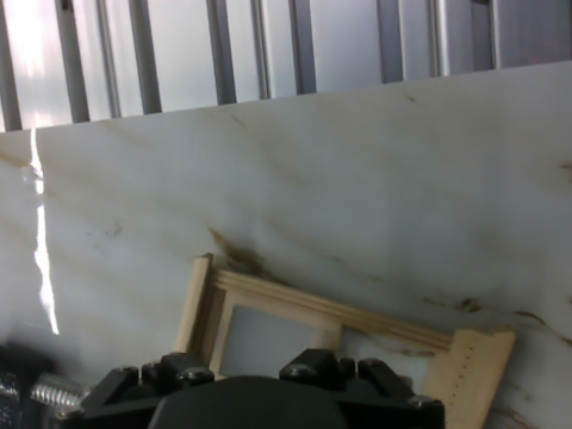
| the spot at (17, 322) depth (from camera) | 297 mm |
| viewer distance to the spot at (416, 210) | 257 mm |
| the spot at (477, 347) distance from the spot at (416, 210) | 66 mm |
| the spot at (145, 350) observed depth | 288 mm |
| depth to the spot at (325, 234) | 265 mm |
| the spot at (560, 120) range from camera | 242 mm |
